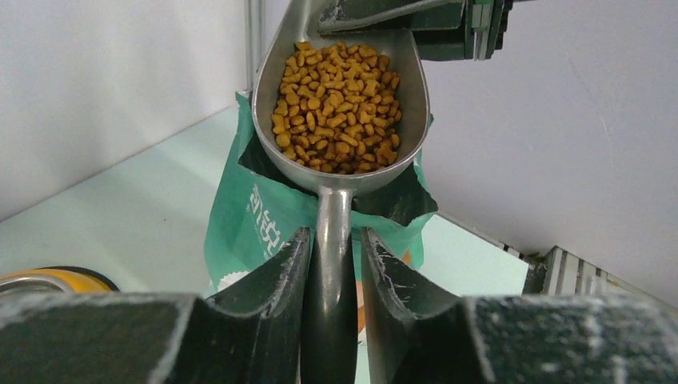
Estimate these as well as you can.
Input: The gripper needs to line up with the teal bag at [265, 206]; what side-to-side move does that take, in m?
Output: Something like 0.039 m left.
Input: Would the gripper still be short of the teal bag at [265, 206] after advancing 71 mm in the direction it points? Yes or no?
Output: No
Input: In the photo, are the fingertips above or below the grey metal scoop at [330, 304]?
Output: The fingertips appear above the grey metal scoop at [330, 304] in the photo.
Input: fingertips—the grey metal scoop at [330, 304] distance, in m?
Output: Around 0.038 m, I'd say.
